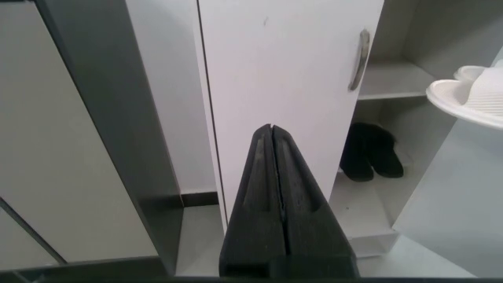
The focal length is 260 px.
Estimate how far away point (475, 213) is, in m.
0.54
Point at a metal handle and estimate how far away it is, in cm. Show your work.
Pixel: (364, 34)
Edges: (354, 89), (367, 30)
Apparent span = √((367 - 354)² + (89 - 30)²) = 60 px
Real span ≈ 8.6 cm
Distance = focal length · real span / apparent span = 260 · 8.6 / 60 = 37.3 cm
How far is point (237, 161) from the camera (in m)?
0.48
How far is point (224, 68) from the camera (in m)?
0.36
